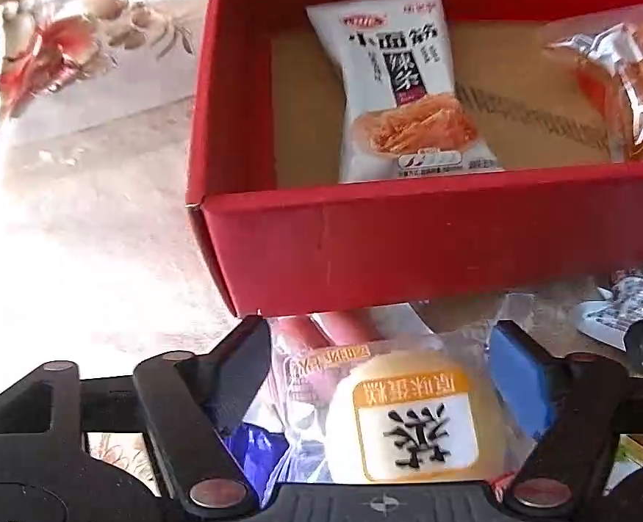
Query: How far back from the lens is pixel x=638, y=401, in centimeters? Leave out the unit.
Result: 7.9
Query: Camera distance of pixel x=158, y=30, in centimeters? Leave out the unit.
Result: 33.4
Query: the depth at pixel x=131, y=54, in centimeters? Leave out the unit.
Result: 32.3
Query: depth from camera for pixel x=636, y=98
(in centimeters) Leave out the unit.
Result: 21.3
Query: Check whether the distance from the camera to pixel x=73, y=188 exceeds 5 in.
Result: Yep.
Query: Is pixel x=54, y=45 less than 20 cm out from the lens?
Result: Nope.
